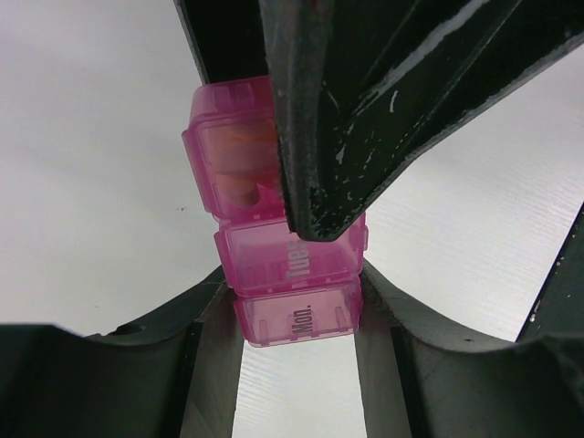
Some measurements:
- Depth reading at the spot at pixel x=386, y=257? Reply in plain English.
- It's about 0.255 metres away.
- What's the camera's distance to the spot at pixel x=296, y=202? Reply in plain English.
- Its depth is about 0.066 metres.
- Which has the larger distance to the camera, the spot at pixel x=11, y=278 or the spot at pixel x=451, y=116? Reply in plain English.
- The spot at pixel x=11, y=278 is the more distant one.
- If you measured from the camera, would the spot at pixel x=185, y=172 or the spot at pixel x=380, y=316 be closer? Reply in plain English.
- The spot at pixel x=380, y=316, I think.
